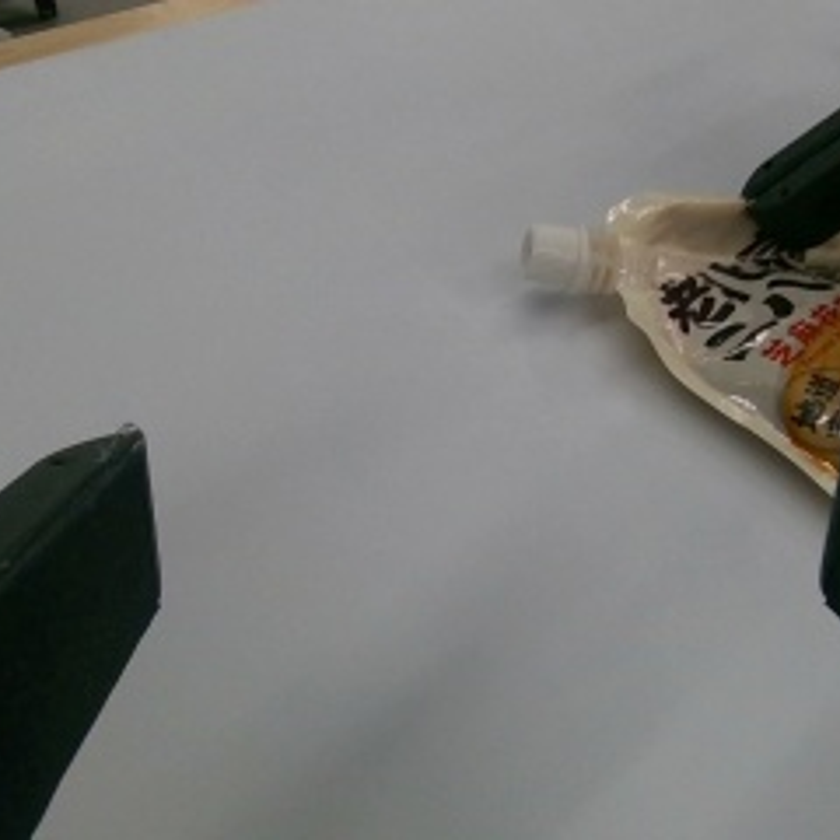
What's the white cap's width? Roughly is fine.
=> Approx. 2 centimeters
Estimate the distance between the camera and the white cap. Roughly is fine.
=> Approx. 23 centimeters
The packet seen at (824, 348) to the white cap seen at (558, 260), how far? Roughly is fine.
=> Approx. 8 centimeters
